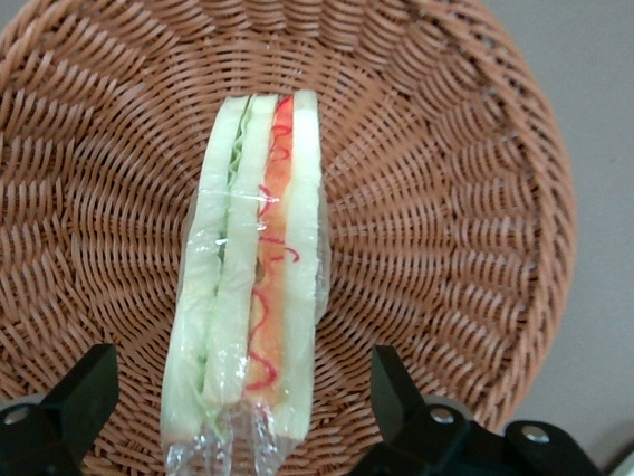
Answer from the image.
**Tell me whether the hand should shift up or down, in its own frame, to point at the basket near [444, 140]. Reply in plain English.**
In the end effector's frame, pointing straight at the basket near [444, 140] requires the gripper to move up.

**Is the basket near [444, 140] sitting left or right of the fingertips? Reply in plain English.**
With the gripper as reference, the basket near [444, 140] sits to the right.

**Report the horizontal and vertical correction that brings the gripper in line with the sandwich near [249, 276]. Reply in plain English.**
To aim the arm at the sandwich near [249, 276], jog it 0.1 cm to the right and 3.1 cm up.

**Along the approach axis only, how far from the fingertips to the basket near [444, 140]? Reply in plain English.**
Along the tool axis, the basket near [444, 140] sits beyond the tool tip by 7.4 cm.

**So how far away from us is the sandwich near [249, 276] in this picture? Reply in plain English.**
The depth at the sandwich near [249, 276] is 15.5 cm.

